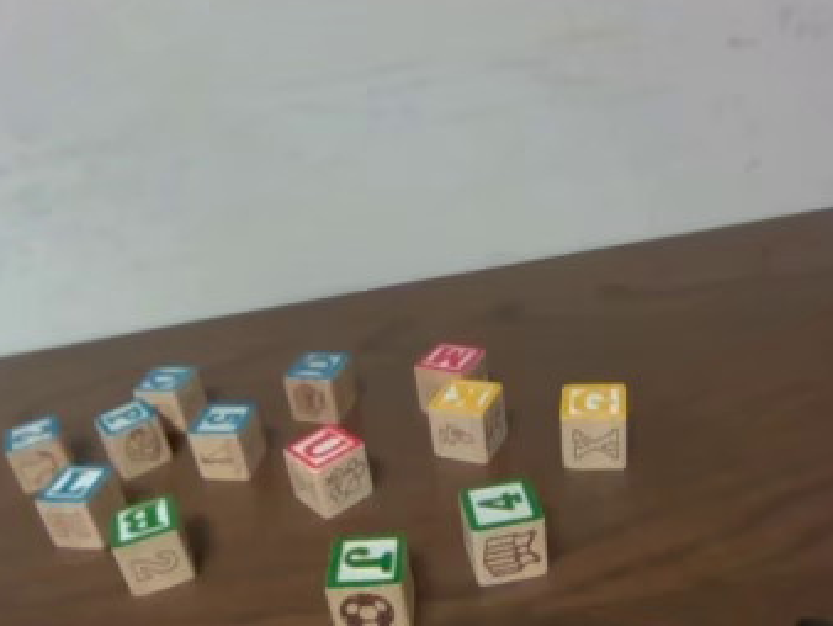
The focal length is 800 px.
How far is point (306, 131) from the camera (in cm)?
56.2
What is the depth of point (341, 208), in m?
0.591
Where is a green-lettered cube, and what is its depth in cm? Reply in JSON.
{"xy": [370, 590], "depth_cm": 30.7}
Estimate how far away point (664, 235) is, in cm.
61.2
